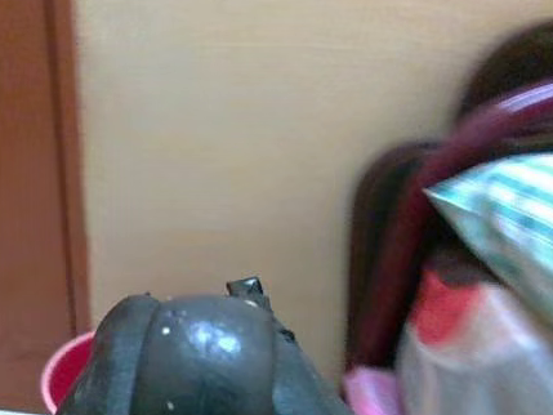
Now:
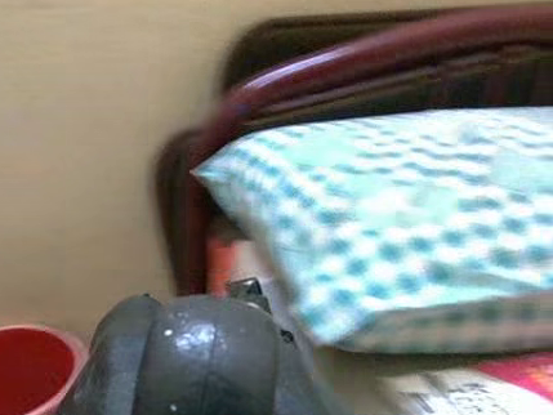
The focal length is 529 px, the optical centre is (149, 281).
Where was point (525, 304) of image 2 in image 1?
out of view
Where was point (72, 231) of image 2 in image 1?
[250, 234]
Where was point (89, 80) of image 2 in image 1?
[311, 71]
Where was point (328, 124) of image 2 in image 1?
out of view
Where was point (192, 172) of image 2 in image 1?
[426, 191]
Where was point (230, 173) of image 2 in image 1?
[486, 201]
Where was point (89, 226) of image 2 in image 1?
[270, 232]
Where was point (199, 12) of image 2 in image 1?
[462, 4]
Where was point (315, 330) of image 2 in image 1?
out of view
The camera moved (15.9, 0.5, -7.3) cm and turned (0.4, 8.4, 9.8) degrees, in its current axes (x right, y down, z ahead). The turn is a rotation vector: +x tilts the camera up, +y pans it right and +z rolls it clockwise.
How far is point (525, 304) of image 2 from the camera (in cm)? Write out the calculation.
Match in image 1: out of view, so can't triangulate
Depth by eye ≈ 40.6 cm
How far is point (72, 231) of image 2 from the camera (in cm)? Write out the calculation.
Match in image 1: (250, 234)
Lens distortion: small
Without the rotation = (250, 234) rotated by (-0.4, -8.4, -9.8) degrees = (163, 229)
Parallax in x = 163 − 72 = 91 px
Pixels from centre = 163 − 149 = 14 px
Depth = (focal length × move right − pixels from centre × move ahead) ÷ parallax = (529 × 15.9 − 14 × (-7.3)) ÷ 91 = (8411.1 − (-102.2)) ÷ 91 = 8513.3 ÷ 91 = 93.6 cm
